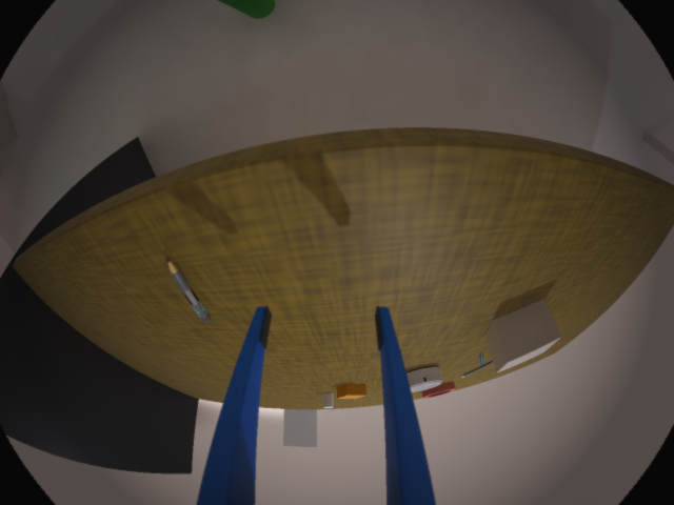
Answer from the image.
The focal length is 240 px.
**Work out whether the cylinder at (328, 401) or the can at (424, 378) is the more distant one.**
the cylinder

**Note to self: check how much farther the box at (521, 335) is from the camera than the pen at (187, 290). Use centimetres. No need to be exact. Don't use digits.**
six centimetres

**Say the depth of the block at (351, 390). Use centimetres. No need to be exact. Don't use digits.**
forty-two centimetres

**Which one is less deep in the scene, the spot at pixel (367, 362) or the spot at pixel (481, 248)?**
the spot at pixel (481, 248)

**Work out how far the pen at (187, 290) is from the block at (351, 390). Use centimetres. No need to be exact. Don't use digits.**
thirty-nine centimetres

**the depth at the spot at pixel (284, 153)? Use centimetres. No need to be exact. Don't use digits.**
eleven centimetres

